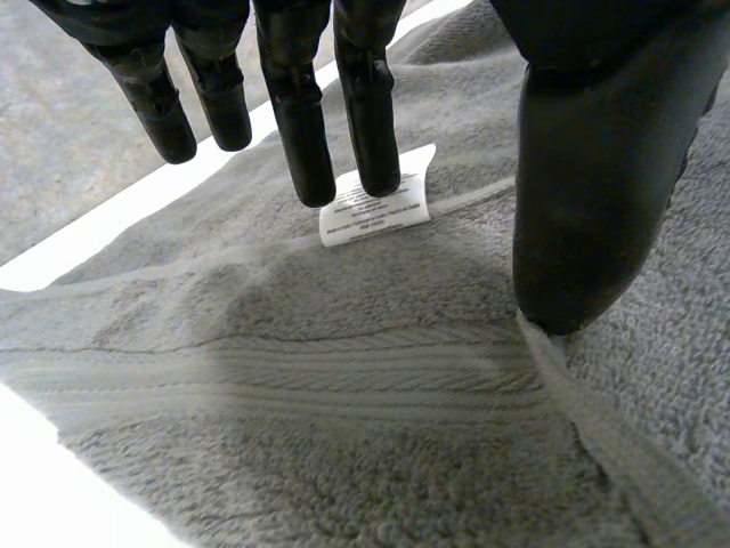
### Tell me the distance between the camera and the spot at pixel (66, 179).
56.8 cm

### Give me the depth of the spot at pixel (143, 175).
61.5 cm

### What depth does the camera see the spot at pixel (46, 91) at?
53.5 cm

### How far back from the lens is the spot at pixel (97, 195)?
59.1 cm

### What's the z-distance of the spot at pixel (100, 148) from the camera?
58.2 cm

### Quick sanity check: the spot at pixel (10, 187) more than 40 cm out from the camera?
Yep

### Need depth of the spot at pixel (76, 140) from the camera.
56.5 cm

